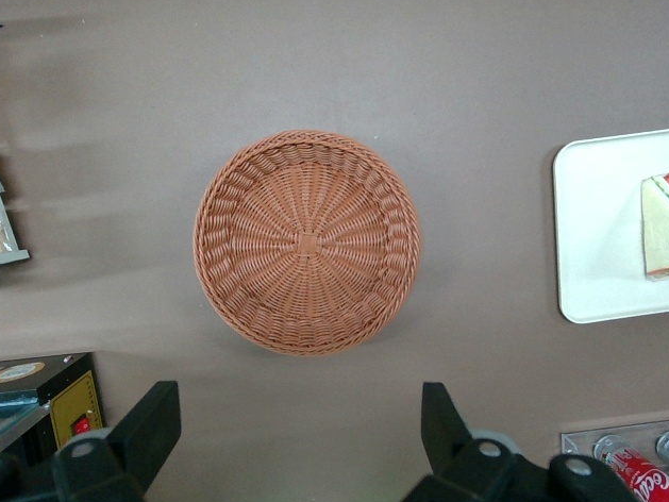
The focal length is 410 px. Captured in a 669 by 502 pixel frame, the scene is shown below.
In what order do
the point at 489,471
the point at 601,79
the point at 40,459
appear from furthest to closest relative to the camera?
the point at 601,79, the point at 40,459, the point at 489,471

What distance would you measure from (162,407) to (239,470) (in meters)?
0.582

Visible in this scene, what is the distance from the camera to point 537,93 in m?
0.568

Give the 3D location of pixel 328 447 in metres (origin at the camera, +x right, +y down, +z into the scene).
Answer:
(-0.010, 0.303, 0.630)

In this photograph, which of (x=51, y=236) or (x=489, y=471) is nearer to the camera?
(x=489, y=471)

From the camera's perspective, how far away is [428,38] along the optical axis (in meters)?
0.555

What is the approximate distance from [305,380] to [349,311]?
13.0cm

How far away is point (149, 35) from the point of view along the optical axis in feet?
1.785

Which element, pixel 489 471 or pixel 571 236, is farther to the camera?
pixel 571 236

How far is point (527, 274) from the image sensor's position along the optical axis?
0.602 metres

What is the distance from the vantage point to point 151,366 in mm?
604

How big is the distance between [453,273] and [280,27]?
0.414 meters

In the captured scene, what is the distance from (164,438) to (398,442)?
57.2 cm

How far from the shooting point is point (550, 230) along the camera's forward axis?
23.41 inches

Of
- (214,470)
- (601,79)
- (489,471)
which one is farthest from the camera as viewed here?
(214,470)

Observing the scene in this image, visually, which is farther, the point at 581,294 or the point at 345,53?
the point at 581,294

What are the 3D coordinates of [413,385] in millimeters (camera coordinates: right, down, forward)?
(119, 204, 620)

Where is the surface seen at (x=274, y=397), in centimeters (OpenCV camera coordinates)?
(-9.0, 22.0, 61.7)

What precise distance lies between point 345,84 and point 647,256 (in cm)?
50.1

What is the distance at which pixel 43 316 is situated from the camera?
1.933 ft

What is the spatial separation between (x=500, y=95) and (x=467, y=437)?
1.838 ft

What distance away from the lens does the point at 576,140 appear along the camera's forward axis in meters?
0.573

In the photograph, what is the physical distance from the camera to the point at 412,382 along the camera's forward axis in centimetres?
62.0
